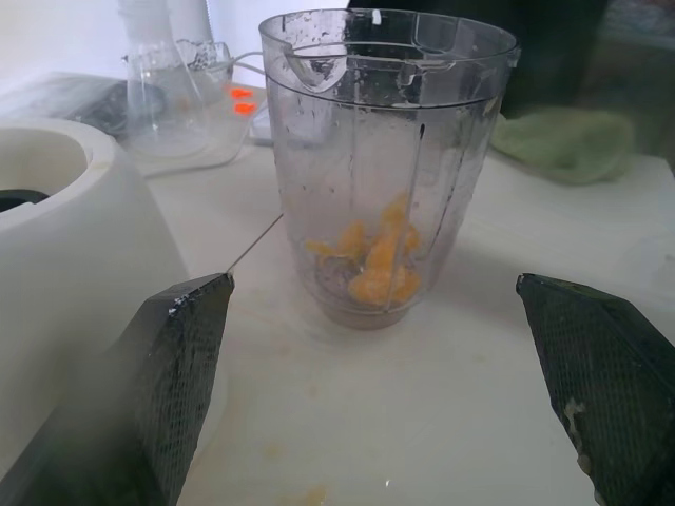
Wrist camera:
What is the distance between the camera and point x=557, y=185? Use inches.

18.2

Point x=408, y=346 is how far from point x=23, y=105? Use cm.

51.3

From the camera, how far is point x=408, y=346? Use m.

0.274

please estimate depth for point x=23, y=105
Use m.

0.477

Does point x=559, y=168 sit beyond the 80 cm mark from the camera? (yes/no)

No

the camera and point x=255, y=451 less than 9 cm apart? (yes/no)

No

